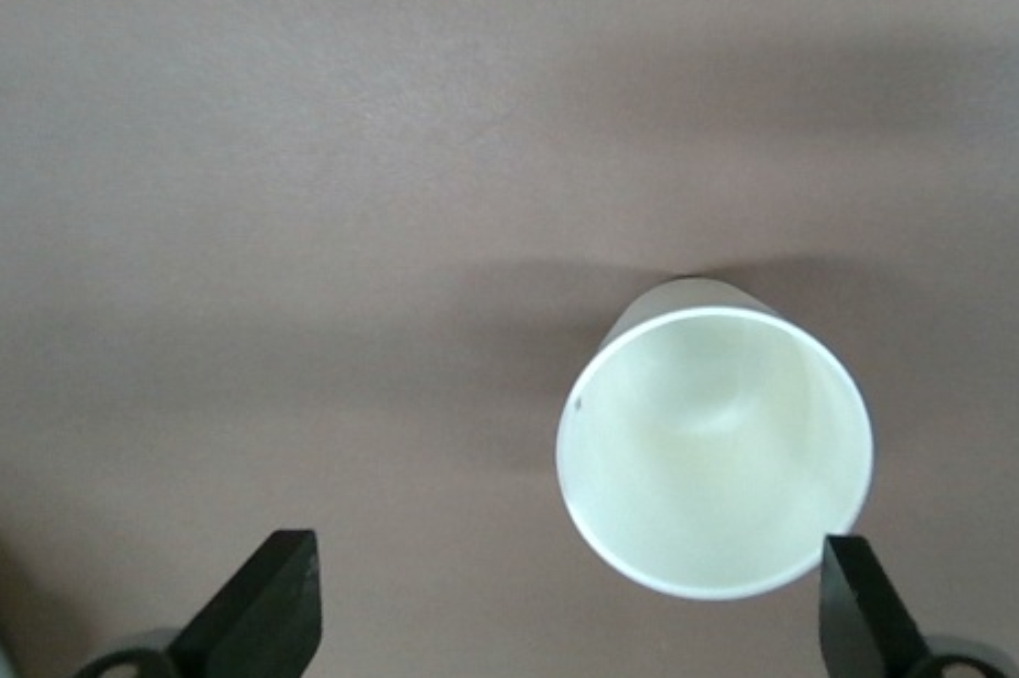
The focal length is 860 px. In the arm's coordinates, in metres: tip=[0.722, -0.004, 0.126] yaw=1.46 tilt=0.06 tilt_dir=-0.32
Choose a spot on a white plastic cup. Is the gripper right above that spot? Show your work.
White plastic cup: pixel (716, 452)
Where the gripper would land: (586, 467)
Error right in the picture ≈ 0.040 m
Error up in the picture ≈ -0.022 m
Picture right, in the arm's axes = (cos(yaw), sin(yaw)) = (cos(1.46), sin(1.46)) = (0.111, 0.994)
Picture up, in the arm's axes = (-sin(yaw), cos(yaw)) = (-0.994, 0.111)
Move = error right × picture right + error up × picture up = 0.040 × (0.111, 0.994) + (-0.022) × (-0.994, 0.111) = (0.026, 0.037) m
New position = tip + move = (0.722, -0.004) + (0.026, 0.037) = (0.748, 0.033) m
Distance to move = √(0.026² + 0.037²) = 0.045 m
Lined up (within 0.02 m)? 0.045 ≥ 0.02, so no
